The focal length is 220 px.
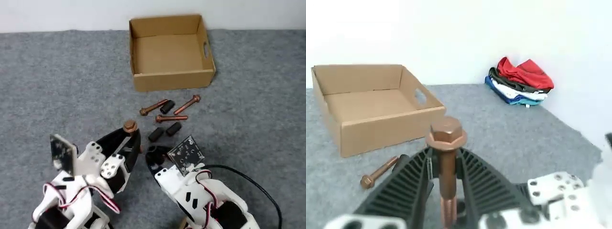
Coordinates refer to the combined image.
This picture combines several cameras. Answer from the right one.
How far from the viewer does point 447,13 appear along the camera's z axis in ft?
1.786

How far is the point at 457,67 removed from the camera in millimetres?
668

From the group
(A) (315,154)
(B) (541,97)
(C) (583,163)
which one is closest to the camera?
(A) (315,154)

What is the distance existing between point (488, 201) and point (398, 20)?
19.48 inches

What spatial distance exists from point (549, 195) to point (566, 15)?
0.694 metres

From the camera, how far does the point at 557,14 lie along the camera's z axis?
684 millimetres

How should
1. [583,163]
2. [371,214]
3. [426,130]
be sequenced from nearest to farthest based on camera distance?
[371,214], [426,130], [583,163]

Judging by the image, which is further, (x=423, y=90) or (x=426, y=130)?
(x=423, y=90)

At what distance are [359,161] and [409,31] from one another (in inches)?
13.03

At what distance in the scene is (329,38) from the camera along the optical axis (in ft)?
1.421

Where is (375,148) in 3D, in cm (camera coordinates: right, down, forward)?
(-13.8, 5.5, 36.2)

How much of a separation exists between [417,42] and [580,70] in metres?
0.489

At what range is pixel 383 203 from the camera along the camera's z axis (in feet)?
0.276

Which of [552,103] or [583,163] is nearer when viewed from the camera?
[583,163]

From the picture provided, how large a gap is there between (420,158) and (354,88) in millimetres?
427

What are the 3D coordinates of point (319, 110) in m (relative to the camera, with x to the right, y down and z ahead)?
(-0.259, -0.010, 0.404)

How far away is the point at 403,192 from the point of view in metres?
0.091

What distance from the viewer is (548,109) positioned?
75.4 centimetres

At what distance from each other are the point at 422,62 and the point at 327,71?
0.770 feet

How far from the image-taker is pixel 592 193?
124 mm

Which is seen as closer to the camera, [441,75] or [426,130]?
[426,130]

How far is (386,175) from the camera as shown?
1.073 feet

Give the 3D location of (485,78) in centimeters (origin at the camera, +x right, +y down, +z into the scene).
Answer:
(9.7, -13.0, 77.0)
